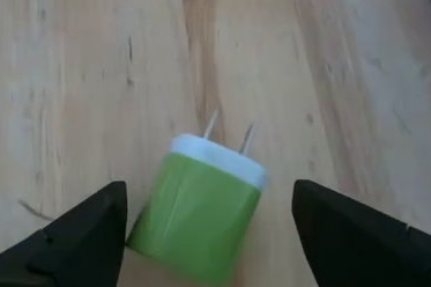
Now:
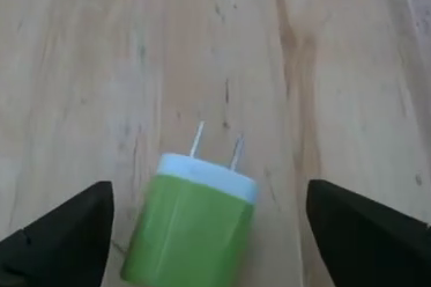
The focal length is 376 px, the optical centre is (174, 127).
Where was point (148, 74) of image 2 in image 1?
[50, 38]
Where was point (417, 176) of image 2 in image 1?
[309, 115]
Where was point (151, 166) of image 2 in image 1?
[59, 128]
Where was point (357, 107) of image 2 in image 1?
[255, 56]
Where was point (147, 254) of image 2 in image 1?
moved
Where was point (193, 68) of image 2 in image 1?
[95, 29]
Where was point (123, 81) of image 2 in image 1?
[23, 46]
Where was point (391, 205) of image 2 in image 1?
[286, 143]
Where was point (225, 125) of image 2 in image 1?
[130, 82]
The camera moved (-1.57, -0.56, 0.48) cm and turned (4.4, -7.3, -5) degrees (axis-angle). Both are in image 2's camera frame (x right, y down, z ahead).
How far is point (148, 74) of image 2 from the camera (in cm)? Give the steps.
In image 1: (50, 38)
Lens distortion: small
Corrected for the turn = (50, 38) rotated by (-4.4, 7.3, 5) degrees = (109, 62)
Parallax in x = 109 − 148 = -39 px
Pixels from centre = 109 − 174 = -65 px
Depth = (focal length × move right − pixels from centre × move ahead) / parallax = (376 × (-1.57) − (-65) × 0.48) / (-39) = (-590.32 − (-31.2)) / (-39) = -559.12 / (-39) = 14.3 cm
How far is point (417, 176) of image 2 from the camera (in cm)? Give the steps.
In image 1: (309, 115)
Lens distortion: small
Corrected for the turn = (309, 115) rotated by (-4.4, 7.3, 5) degrees = (366, 159)
Parallax in x = 366 − 417 = -51 px
Pixels from centre = 366 − 174 = 192 px
Depth = (focal length × move right − pixels from centre × move ahead) / parallax = (376 × (-1.57) − 192 × 0.48) / (-51) = (-590.32 − 92.16) / (-51) = -682.48 / (-51) = 13.4 cm
